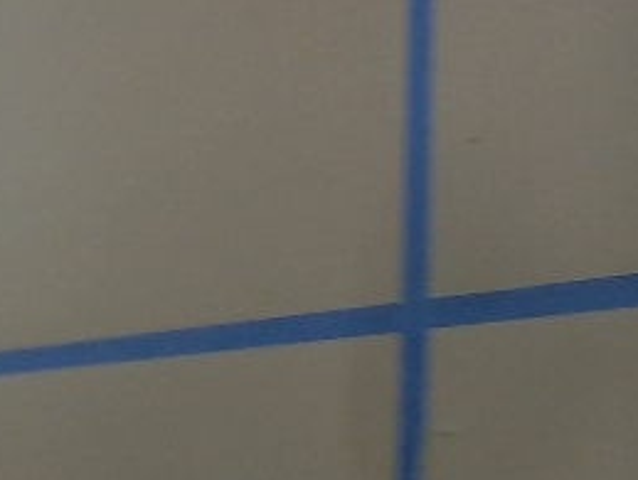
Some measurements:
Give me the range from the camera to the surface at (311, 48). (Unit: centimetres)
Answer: 41.1 centimetres
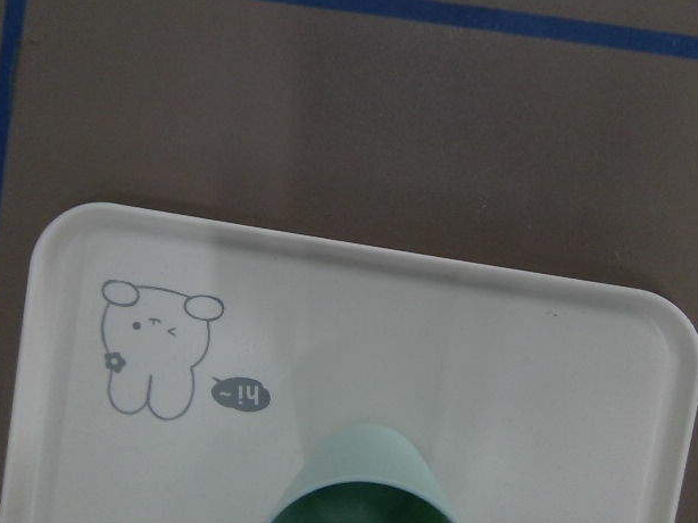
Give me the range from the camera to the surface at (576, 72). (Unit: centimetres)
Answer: 24.2 centimetres
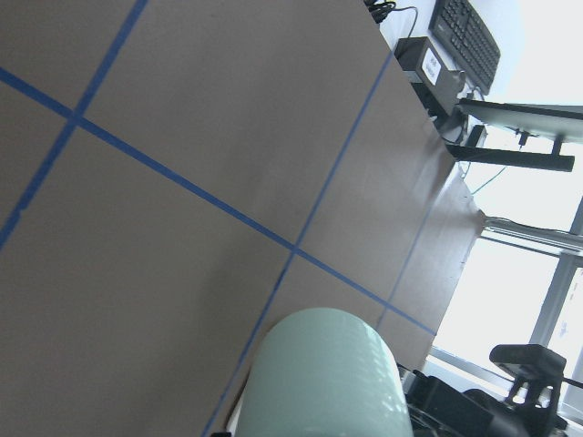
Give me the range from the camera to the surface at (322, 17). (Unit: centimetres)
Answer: 62.1 centimetres
